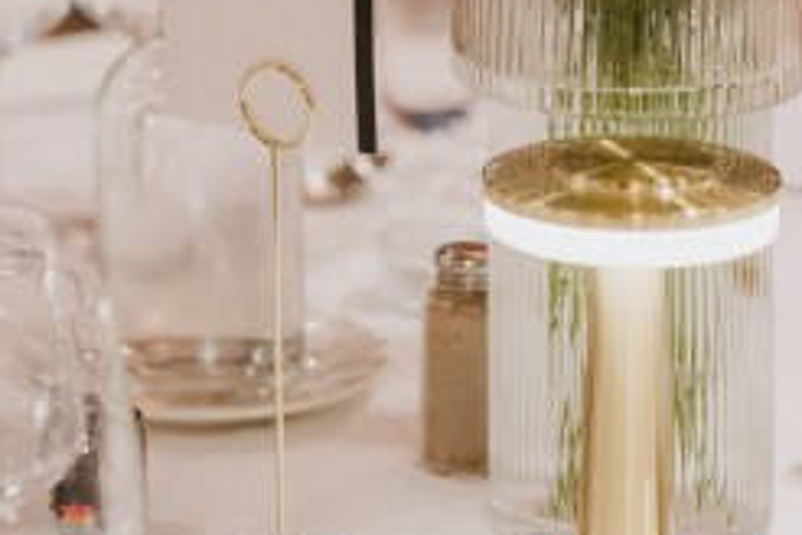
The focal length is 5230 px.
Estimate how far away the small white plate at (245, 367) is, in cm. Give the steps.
Edge pixels: (131, 392), (386, 357)
Real size: about 11.4 cm
Apparent size = sqrt((386 - 131)^2 + (392 - 357)^2) = 257 px
Depth = focal length * real size / apparent size = 5230 * 11.4 / 257 = 232.0 cm
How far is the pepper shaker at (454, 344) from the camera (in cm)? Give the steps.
Edge pixels: (455, 241), (454, 475)
Real size: about 10.1 cm
Apparent size = sqrt((455 - 454)^2 + (475 - 241)^2) = 234 px
Depth = focal length * real size / apparent size = 5230 * 10.1 / 234 = 225.7 cm
